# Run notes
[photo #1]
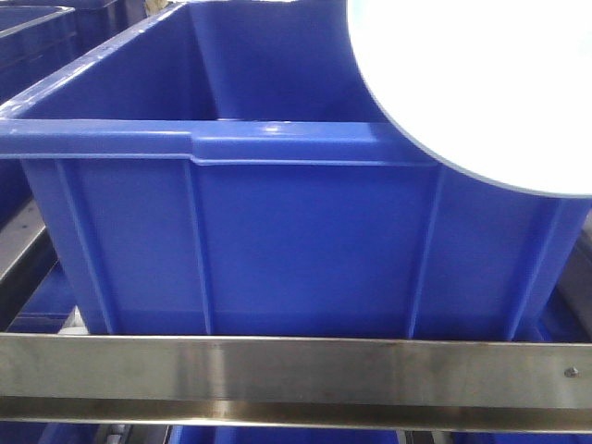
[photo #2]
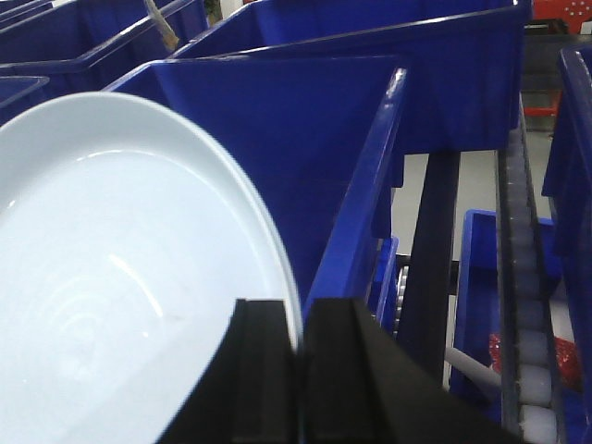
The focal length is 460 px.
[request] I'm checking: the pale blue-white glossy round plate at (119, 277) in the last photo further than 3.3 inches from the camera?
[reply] yes
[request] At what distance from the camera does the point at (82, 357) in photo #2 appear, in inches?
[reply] 6.4 inches
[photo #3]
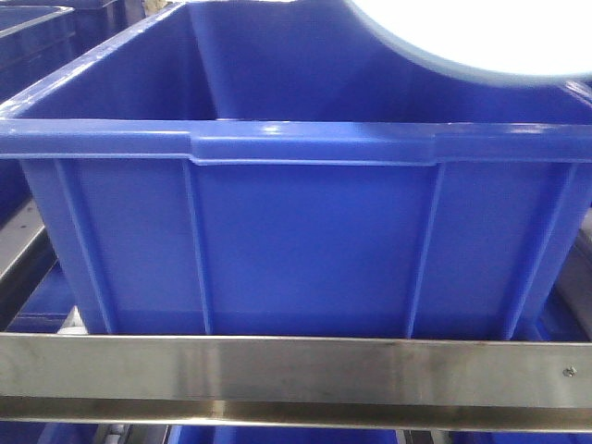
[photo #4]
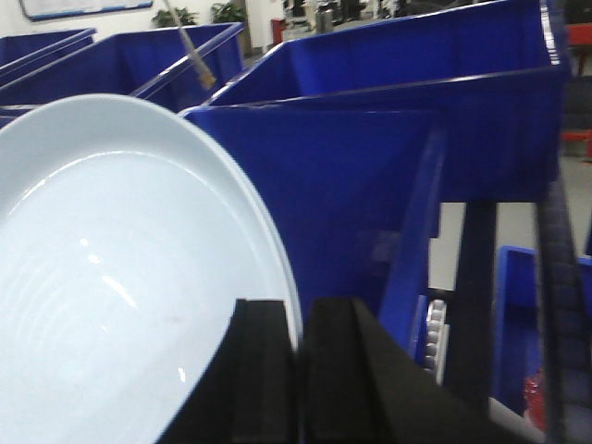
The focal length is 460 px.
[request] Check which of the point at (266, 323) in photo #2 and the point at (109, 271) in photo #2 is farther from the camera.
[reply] the point at (109, 271) in photo #2
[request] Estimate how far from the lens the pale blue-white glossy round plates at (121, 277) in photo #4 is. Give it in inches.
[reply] 6.5 inches
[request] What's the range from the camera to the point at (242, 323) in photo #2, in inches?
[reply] 4.1 inches
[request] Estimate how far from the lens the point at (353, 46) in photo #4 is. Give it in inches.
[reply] 34.3 inches
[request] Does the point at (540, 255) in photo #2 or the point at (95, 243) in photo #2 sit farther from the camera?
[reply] the point at (540, 255) in photo #2
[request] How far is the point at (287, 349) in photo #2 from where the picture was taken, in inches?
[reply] 3.7 inches
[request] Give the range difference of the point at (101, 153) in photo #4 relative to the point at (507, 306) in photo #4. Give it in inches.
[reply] -38.2 inches
